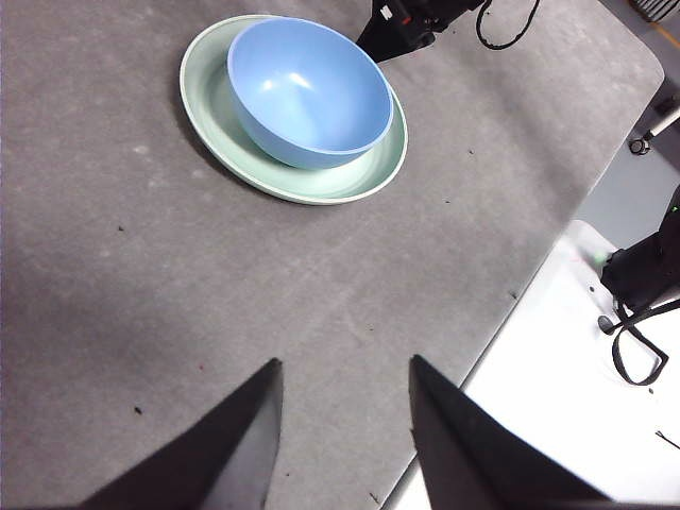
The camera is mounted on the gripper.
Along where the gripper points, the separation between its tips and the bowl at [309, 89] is 37.0 centimeters.
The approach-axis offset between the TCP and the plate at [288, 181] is 29.1 centimeters.
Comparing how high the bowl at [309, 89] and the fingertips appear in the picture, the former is higher.
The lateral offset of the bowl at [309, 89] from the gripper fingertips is 3.7 centimeters to the left.
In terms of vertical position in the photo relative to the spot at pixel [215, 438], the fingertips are further up.
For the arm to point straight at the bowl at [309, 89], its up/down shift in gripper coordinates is 5.8 centimeters up.
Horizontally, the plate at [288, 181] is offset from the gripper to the left.
